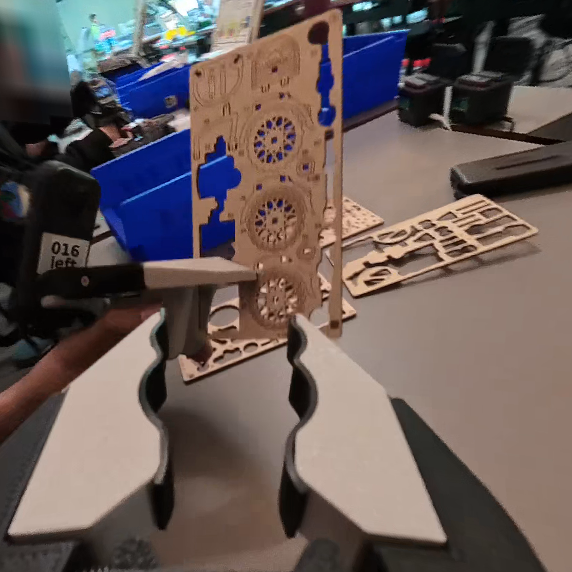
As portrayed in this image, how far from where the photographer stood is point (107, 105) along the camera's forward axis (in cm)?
92.9

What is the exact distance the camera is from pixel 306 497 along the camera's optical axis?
66 millimetres

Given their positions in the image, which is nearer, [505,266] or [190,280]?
[190,280]

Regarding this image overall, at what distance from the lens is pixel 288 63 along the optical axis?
22.6 centimetres

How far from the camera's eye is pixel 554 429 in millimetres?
235

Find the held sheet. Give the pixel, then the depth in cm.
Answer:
(259, 180), 22.4 cm

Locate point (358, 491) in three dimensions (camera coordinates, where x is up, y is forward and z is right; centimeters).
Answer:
(-3.8, 6.6, 1.3)

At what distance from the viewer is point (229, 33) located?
116.3 cm

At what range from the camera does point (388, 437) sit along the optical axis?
0.262 feet

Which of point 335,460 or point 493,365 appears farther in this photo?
point 493,365

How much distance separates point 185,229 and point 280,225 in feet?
0.907

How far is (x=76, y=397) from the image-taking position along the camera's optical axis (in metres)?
0.081

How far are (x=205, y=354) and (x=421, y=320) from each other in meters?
0.186

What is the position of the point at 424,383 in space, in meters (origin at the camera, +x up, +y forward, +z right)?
(-0.072, 0.276, 0.097)

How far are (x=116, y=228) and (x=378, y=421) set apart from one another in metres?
0.492

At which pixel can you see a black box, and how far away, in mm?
(530, 168), 458 mm

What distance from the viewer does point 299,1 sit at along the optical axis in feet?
10.903

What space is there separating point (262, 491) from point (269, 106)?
230 millimetres

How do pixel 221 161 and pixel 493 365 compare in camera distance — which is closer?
pixel 493 365
